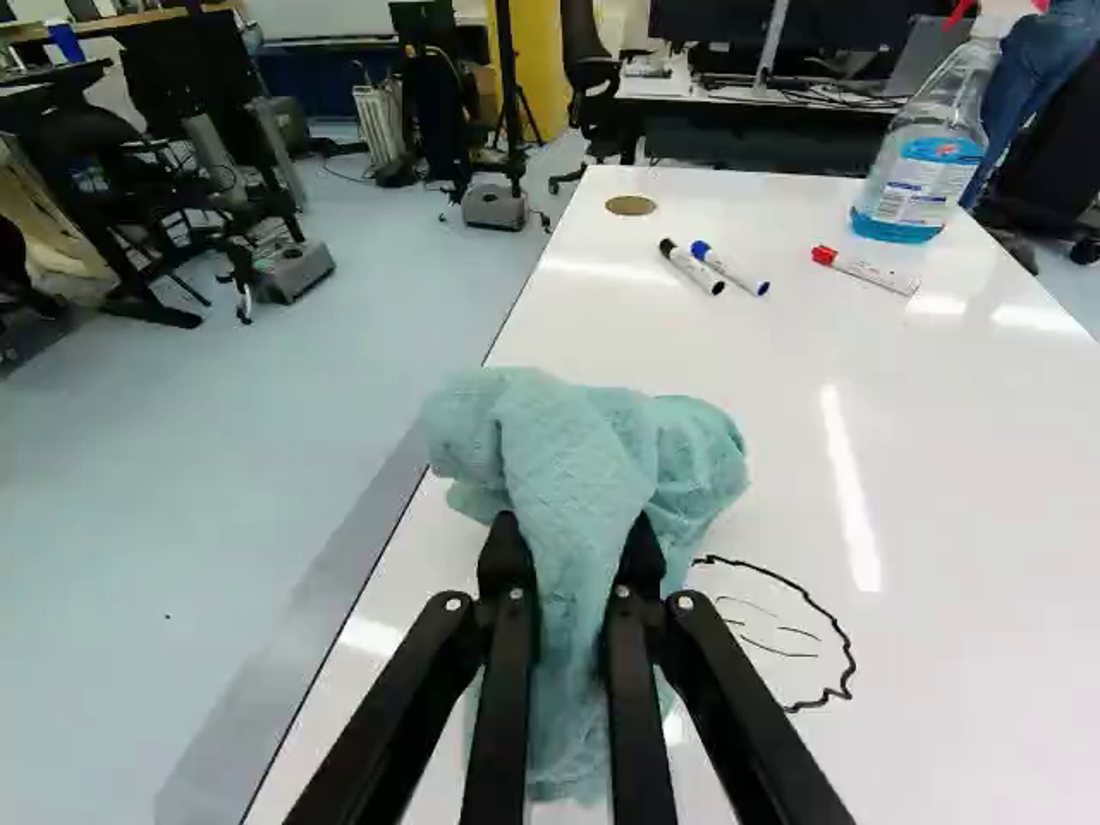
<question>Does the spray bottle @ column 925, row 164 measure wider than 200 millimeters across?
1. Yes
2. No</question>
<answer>2</answer>
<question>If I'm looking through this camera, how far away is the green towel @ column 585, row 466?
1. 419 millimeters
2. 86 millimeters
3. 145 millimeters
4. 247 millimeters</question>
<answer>3</answer>
